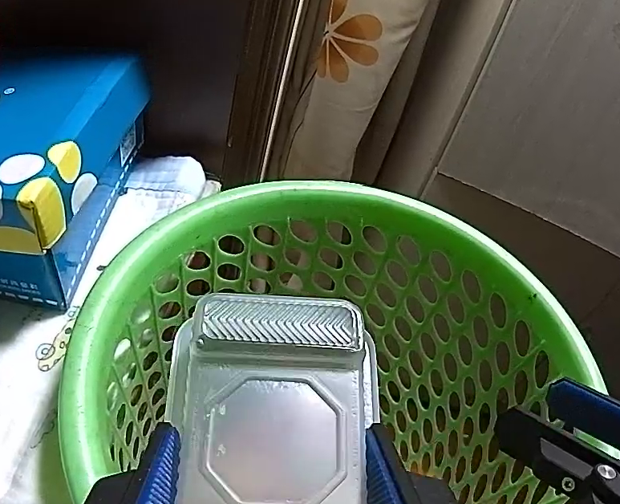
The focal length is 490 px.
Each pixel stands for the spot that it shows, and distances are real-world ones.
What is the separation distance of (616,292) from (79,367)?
73.8 cm

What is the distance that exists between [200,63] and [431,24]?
50.6cm

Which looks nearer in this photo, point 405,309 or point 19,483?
point 19,483

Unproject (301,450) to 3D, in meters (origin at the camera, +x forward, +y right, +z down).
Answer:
(0.105, -0.002, 0.044)

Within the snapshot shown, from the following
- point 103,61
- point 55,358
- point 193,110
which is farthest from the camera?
point 193,110

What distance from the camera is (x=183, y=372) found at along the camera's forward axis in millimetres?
118

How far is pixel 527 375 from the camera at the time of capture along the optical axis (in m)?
0.276

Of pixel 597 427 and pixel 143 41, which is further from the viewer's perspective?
pixel 143 41

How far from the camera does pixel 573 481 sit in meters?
0.130

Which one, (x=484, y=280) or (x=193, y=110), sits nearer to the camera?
(x=484, y=280)

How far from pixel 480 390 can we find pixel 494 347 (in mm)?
33

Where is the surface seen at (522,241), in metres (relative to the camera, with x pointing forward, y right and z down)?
(0.623, 0.286, -0.019)

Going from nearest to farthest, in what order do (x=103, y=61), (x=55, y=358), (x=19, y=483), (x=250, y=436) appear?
(x=250, y=436)
(x=19, y=483)
(x=55, y=358)
(x=103, y=61)

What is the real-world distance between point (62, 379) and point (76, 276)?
0.098 m

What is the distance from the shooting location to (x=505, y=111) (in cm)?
51.0

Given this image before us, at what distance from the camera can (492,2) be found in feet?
1.543

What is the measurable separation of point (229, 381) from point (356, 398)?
0.102 feet

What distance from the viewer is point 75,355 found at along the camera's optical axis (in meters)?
0.172

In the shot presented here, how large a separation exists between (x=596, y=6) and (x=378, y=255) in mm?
374

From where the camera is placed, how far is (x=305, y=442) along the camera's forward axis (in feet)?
0.347

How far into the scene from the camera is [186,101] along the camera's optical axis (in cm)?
31.7

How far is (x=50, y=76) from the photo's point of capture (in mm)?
251

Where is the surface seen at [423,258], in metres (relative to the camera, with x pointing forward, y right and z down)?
(0.308, 0.072, 0.003)
